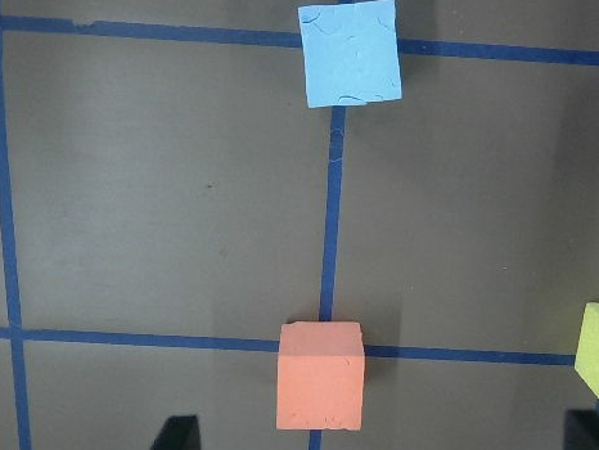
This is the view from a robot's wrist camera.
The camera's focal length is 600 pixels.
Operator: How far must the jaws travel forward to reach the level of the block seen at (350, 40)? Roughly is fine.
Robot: Approximately 219 millimetres.
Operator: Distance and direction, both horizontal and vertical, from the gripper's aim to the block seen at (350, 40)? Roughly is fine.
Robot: Jog 3 millimetres to the left and 138 millimetres up.
